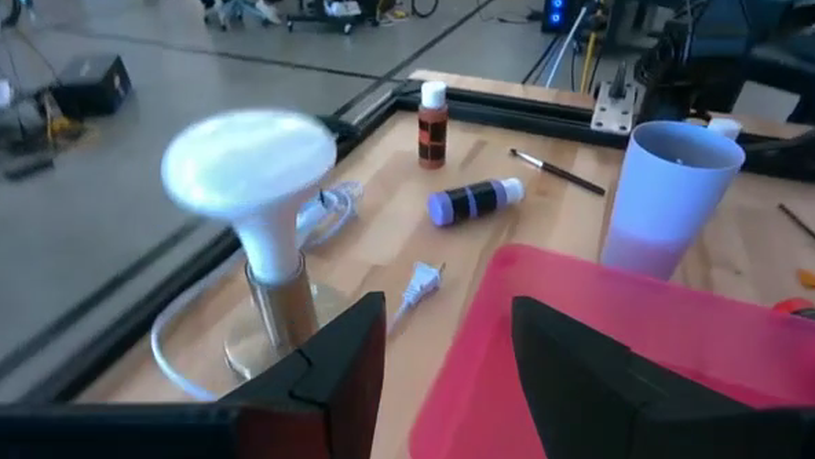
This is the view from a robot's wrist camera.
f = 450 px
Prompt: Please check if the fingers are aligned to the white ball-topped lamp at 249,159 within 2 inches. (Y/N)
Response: N

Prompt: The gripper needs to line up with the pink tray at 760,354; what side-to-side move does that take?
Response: 9.0 inches to the right

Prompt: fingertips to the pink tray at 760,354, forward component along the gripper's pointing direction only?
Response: Approx. 6.2 inches

